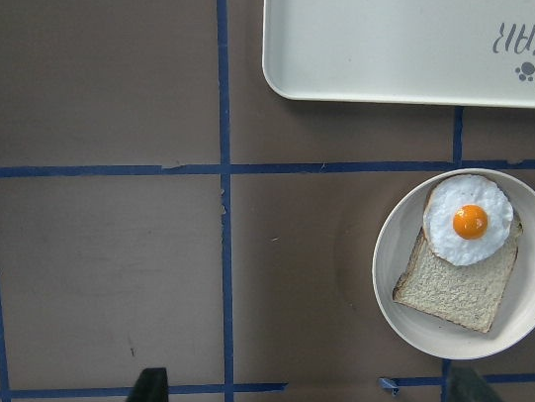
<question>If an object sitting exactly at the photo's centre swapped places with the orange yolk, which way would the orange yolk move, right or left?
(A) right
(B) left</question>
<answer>(B)</answer>
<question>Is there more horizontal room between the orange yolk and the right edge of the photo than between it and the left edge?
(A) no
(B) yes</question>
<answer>(A)</answer>
